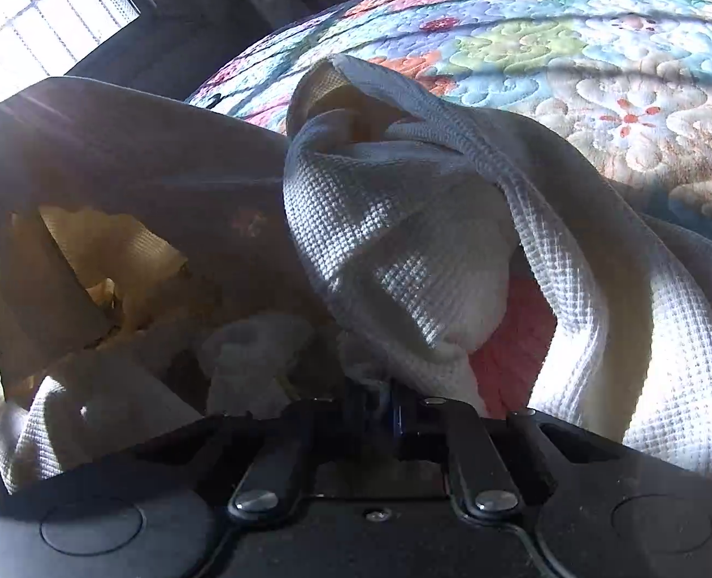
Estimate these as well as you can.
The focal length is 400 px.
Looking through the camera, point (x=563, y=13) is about 286 millimeters away.
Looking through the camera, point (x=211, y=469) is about 63 millimeters away.
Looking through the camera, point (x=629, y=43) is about 213 millimeters away.
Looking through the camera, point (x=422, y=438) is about 86 millimeters away.
